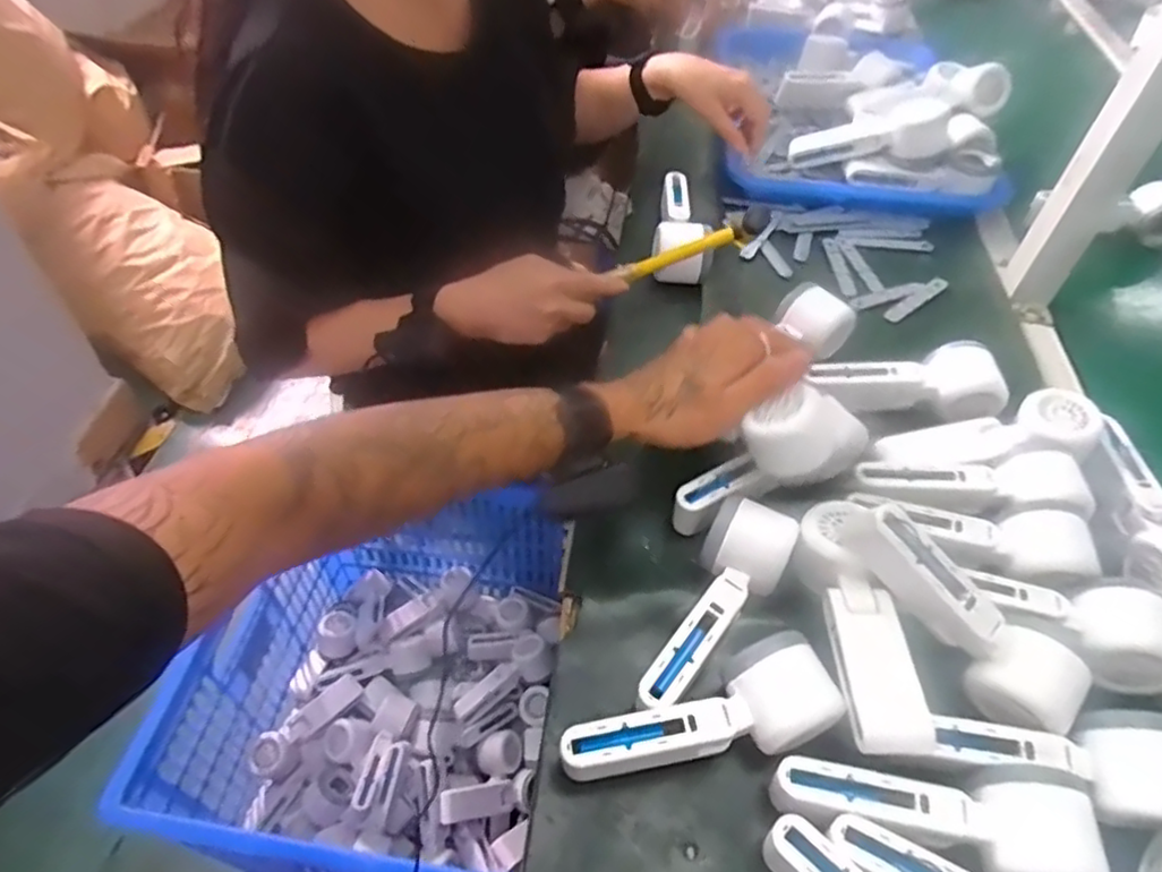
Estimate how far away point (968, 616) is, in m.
0.407
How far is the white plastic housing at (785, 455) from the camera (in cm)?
50.0
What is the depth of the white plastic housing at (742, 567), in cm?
46.5
